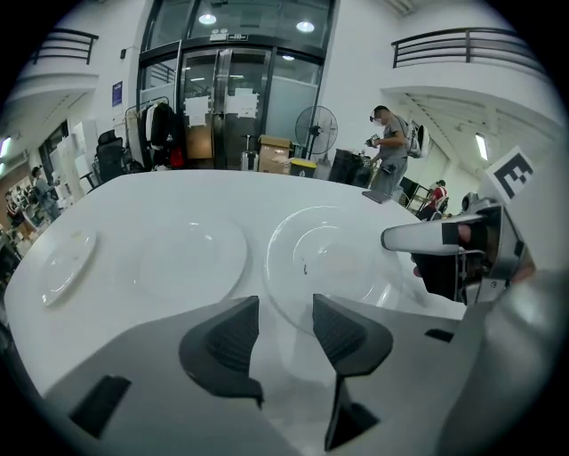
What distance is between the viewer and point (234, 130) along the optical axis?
2.084 m

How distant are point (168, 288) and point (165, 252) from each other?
5.4 centimetres

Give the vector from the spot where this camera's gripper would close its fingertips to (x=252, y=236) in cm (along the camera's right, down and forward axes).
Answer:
(-5.6, -4.4, 9.5)

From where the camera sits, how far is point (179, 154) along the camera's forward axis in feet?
5.903

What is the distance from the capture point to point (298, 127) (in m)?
2.262

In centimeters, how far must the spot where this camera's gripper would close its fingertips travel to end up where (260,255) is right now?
8.4

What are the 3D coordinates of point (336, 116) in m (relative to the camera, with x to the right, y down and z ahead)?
(0.956, -2.059, 1.896)

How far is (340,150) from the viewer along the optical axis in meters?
2.039

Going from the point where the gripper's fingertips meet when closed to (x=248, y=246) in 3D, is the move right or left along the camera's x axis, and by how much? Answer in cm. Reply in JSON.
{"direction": "left", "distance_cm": 5.8}

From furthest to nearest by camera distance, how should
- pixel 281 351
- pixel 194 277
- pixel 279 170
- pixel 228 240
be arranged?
pixel 279 170, pixel 228 240, pixel 194 277, pixel 281 351

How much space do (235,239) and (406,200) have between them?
4.063 metres

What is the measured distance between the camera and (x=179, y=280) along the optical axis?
0.127 m

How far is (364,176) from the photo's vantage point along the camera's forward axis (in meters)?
2.083

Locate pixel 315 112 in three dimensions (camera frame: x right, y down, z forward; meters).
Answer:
(0.607, -2.250, 2.046)

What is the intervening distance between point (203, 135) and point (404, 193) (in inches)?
186.09

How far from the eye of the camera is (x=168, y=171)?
1.190ft

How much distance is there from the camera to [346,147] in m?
2.260

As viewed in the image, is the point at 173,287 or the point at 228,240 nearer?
the point at 173,287

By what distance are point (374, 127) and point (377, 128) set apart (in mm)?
76

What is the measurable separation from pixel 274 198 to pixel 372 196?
1.138 ft

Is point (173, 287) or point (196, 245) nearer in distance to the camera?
point (173, 287)

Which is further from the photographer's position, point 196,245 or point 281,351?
point 196,245

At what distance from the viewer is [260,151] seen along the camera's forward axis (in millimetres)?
2041

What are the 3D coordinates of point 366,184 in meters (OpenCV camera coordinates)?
(1.550, -0.852, 2.200)

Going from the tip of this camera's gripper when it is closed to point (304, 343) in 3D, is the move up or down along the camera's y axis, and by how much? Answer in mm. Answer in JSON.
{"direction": "down", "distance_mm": 57}

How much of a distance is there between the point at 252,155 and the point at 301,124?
133.2cm

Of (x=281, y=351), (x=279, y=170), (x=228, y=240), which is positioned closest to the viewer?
(x=281, y=351)
